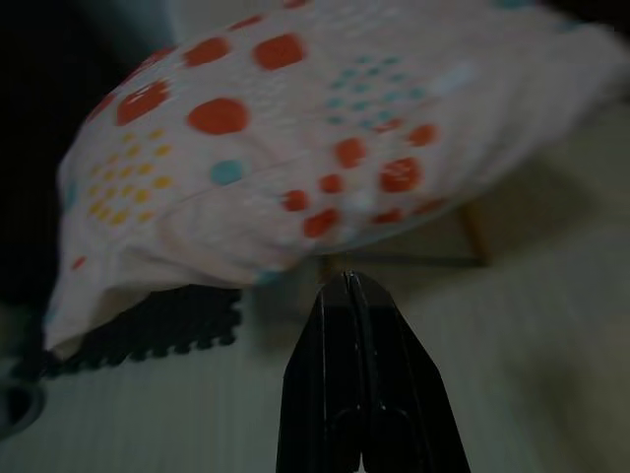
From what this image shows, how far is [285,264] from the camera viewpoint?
0.40 m

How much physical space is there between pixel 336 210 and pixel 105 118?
29.6 cm

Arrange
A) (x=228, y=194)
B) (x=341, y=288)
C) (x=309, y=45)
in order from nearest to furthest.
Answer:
(x=341, y=288) → (x=228, y=194) → (x=309, y=45)

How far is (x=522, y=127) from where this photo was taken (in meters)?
0.38

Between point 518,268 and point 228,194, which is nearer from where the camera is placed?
point 228,194

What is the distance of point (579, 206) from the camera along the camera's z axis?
890 mm

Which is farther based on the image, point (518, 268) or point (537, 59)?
point (518, 268)

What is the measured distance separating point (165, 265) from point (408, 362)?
32.6 centimetres

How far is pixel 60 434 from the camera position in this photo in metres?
0.87

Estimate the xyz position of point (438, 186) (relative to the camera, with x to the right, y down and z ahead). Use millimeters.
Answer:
(121, -45, 395)

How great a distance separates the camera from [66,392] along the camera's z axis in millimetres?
923

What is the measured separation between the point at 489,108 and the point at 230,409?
0.75m

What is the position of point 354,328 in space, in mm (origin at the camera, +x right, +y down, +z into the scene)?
(8, 20, 81)

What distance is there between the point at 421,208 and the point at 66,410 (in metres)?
0.93

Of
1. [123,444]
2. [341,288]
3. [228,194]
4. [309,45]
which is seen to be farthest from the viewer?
[123,444]

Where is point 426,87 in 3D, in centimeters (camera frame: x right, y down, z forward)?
(10.9, -14.2, 39.2)

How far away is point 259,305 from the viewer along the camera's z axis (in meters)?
0.95

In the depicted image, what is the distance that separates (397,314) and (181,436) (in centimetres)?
89.6

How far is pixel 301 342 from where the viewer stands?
0.08m

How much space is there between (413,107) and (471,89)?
5.6 centimetres

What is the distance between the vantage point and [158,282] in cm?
36.8

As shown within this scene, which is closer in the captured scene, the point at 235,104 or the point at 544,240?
the point at 235,104

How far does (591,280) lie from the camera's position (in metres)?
0.82
